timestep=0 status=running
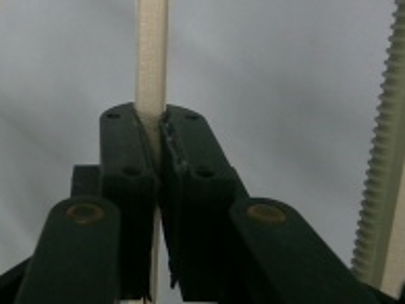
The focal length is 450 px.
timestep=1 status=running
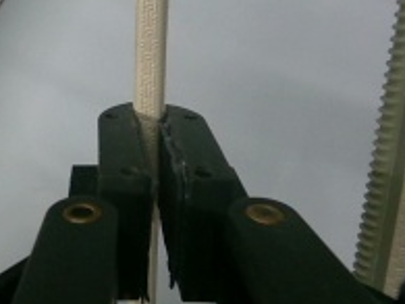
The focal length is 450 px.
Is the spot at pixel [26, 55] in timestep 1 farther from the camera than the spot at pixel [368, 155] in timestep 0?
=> yep
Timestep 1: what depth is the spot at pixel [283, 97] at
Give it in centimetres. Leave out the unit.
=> 23.1
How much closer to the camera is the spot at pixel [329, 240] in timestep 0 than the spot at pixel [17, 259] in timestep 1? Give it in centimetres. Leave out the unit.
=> 10.2
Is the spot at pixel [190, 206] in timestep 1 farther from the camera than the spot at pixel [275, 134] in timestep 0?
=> nope
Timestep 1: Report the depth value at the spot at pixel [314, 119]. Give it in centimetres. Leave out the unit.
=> 22.4
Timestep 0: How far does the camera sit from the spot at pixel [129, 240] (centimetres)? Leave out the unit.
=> 7.8
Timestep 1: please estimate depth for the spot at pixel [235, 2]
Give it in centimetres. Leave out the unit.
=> 25.0
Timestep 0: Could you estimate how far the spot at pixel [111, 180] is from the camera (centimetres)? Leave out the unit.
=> 7.5
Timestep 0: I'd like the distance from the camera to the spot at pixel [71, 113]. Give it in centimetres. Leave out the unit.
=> 15.4
